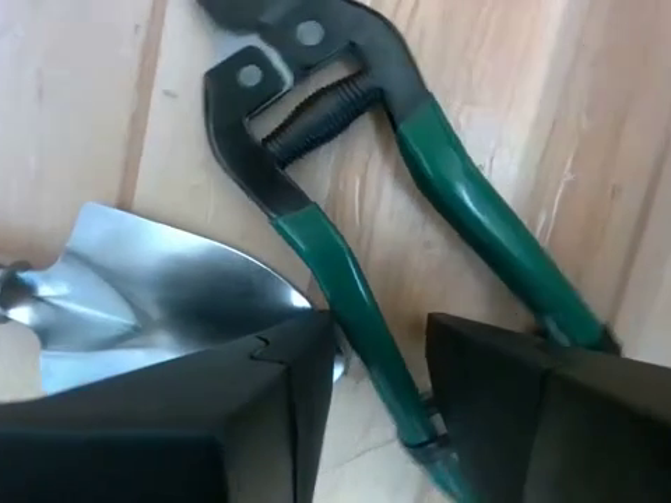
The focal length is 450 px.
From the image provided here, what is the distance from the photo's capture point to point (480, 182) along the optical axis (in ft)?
0.312

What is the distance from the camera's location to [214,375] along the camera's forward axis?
55 millimetres

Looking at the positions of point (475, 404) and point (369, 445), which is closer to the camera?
point (475, 404)

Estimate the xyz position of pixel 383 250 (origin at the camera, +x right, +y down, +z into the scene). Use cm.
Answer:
(1.1, 0.0, 10.5)

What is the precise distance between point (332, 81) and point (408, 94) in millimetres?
17

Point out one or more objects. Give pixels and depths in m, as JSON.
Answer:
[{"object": "green-handled pruner", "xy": [460, 185], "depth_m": 0.094}]

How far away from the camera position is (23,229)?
0.100 m

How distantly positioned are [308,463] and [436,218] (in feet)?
0.194

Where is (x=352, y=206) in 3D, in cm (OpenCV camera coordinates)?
(0.4, -1.0, 10.3)

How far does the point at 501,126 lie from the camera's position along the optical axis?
10.2 centimetres

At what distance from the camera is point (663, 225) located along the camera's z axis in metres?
0.107

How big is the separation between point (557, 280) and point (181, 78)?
0.301 ft

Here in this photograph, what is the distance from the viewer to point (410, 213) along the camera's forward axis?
10.4cm

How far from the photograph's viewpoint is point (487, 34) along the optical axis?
0.099 m

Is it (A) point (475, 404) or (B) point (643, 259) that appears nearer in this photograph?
(A) point (475, 404)

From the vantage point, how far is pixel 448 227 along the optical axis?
0.105 meters

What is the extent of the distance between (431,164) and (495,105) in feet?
0.075
